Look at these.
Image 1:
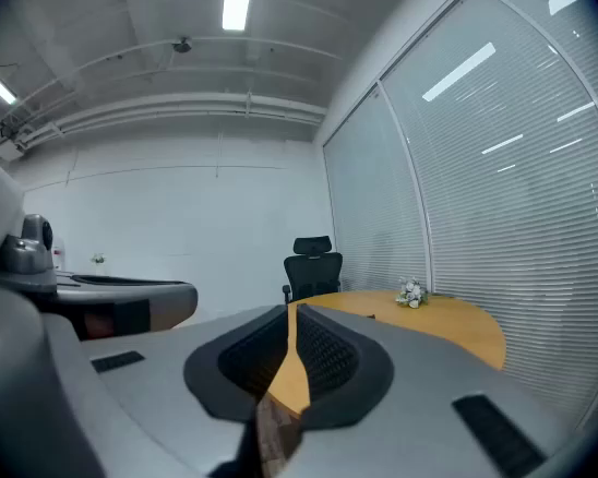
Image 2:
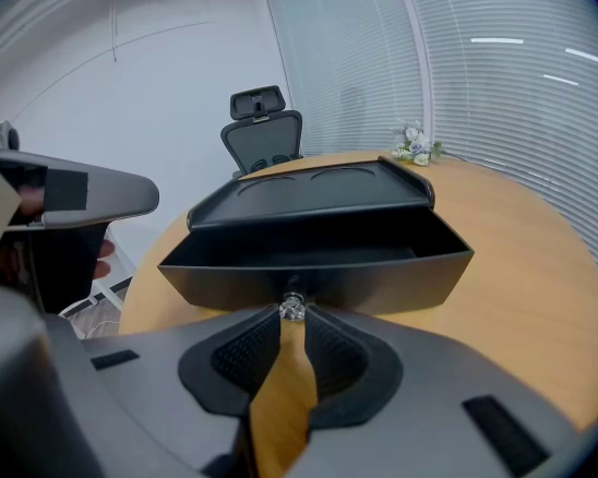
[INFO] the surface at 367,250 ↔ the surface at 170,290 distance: 0.23 meters
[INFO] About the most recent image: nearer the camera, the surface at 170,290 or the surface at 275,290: the surface at 275,290
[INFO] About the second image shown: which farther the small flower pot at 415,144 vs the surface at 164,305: the small flower pot at 415,144
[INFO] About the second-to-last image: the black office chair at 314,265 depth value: 1.41 meters
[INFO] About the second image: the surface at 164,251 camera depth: 0.25 meters
